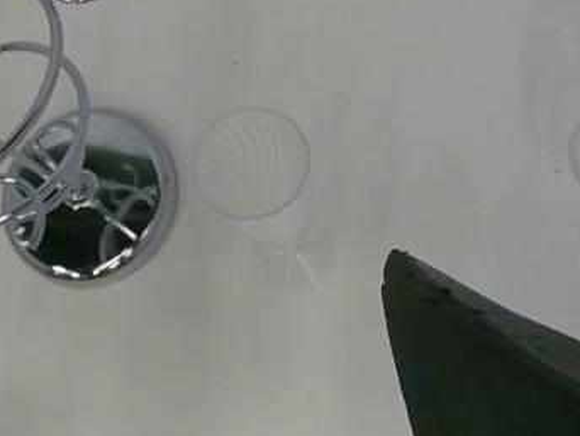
Prompt: For the log: distance between the spot at pixel (238, 21) and the spot at pixel (129, 134), in centimeters?
Response: 13.6 centimeters

Prompt: 100 centimeters — is the spot at pixel (328, 394) closer than that to the camera?
Response: yes

Prompt: Tell me the distance from the viewpoint to the spot at pixel (238, 21). (in centimeters)
Response: Close to 55.6 centimeters.

Prompt: In the actual world, the spot at pixel (455, 199) is how far from the spot at pixel (433, 368), in centimeters?
Response: About 38.6 centimeters.

Prompt: How far from the camera would you say the spot at pixel (433, 368) is, in centimeters?
Response: The camera is 12.5 centimeters from the spot at pixel (433, 368).

Prompt: How far away does the spot at pixel (509, 34) sit from the point where this was shot, in centimeters?
Response: 52.6 centimeters or so.

Prompt: So is the spot at pixel (129, 134) further from the camera than 22 centimeters, would you say?
Response: yes

Prompt: Find the distance between the spot at pixel (0, 360) and the camera. (in centimeters)
Response: 50.2 centimeters, roughly.

